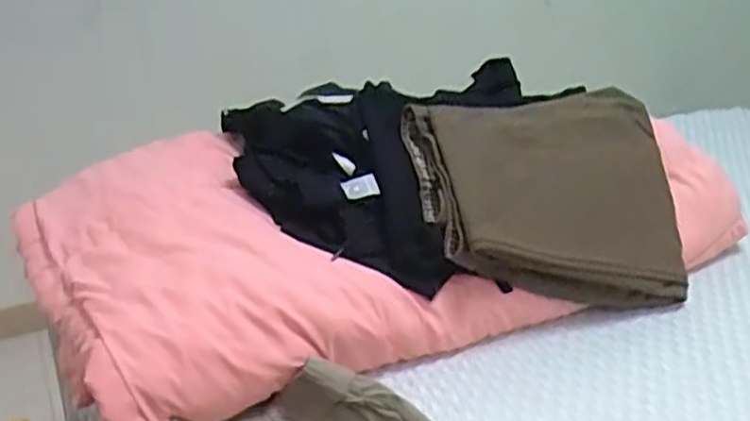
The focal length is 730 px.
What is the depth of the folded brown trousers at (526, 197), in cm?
86.6
